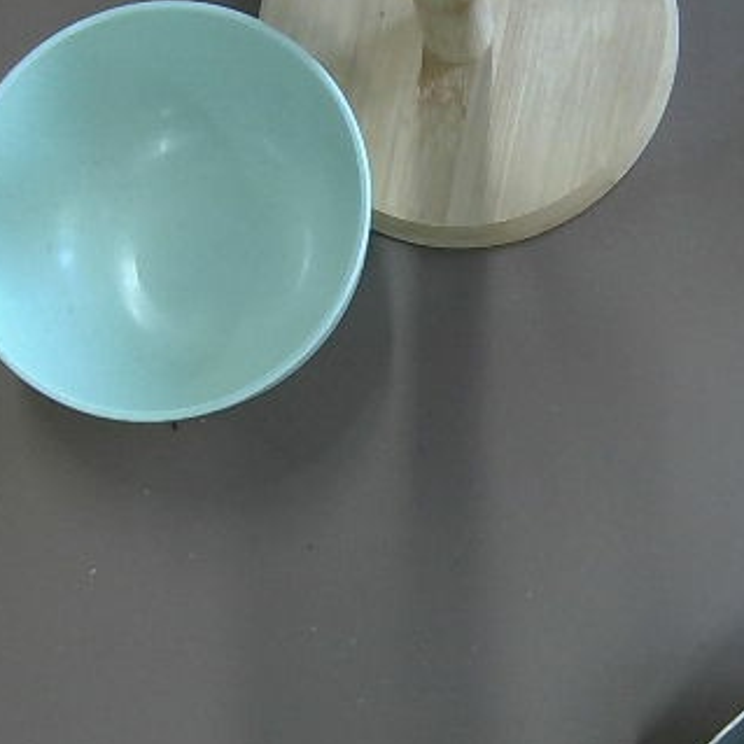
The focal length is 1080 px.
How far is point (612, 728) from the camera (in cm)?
36.1
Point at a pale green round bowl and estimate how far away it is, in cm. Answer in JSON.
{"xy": [164, 206], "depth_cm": 38.1}
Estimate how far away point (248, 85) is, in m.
0.357
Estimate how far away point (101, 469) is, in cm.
38.5
